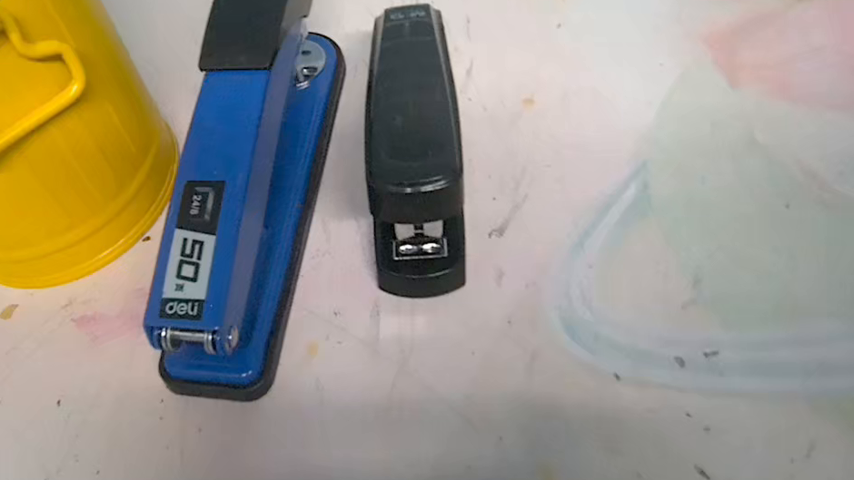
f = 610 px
[request] Locate the blue stapler and estimate the distance from the camera (mm).
[reply] [245, 200], 176mm
[request] Does the black stapler surpass 12mm in width? Reply YES or NO.
[reply] YES
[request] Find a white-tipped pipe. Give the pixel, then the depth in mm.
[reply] I don't see any white-tipped pipe in this image.
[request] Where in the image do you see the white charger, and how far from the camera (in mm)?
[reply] I don't see the white charger anywhere in the frame.
